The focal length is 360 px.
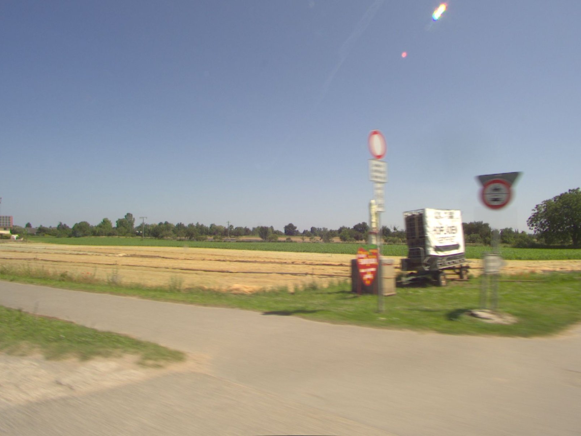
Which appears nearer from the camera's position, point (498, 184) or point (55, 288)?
point (498, 184)

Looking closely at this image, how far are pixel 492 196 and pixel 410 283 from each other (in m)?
8.42

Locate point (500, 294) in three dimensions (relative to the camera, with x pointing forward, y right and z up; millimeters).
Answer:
(10280, 6145, -2149)

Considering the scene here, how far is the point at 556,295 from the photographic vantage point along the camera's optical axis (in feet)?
32.3

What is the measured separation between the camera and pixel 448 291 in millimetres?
12397

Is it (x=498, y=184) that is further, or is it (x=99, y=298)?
(x=99, y=298)

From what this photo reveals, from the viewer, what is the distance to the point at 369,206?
11.8 meters

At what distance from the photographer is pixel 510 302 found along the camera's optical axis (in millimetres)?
9016

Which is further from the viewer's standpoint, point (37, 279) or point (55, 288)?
point (37, 279)

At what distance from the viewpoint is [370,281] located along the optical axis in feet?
34.6

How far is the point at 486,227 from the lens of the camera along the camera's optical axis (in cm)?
701

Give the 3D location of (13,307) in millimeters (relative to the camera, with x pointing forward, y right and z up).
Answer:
(7727, -5952, -1853)

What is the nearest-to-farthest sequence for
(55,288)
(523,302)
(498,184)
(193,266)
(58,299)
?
(498,184), (523,302), (58,299), (55,288), (193,266)

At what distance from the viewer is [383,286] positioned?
36.4 ft

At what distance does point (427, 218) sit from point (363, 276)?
5.29 m

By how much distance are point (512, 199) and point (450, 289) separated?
697cm

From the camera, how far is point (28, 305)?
8.33 m

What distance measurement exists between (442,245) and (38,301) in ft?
45.7

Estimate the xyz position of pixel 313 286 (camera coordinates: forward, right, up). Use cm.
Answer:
(1322, 86, -246)

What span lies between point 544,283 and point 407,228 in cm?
544

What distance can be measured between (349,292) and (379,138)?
21.1 feet

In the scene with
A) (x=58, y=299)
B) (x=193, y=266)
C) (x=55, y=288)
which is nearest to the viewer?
(x=58, y=299)

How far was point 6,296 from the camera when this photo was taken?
9.78m
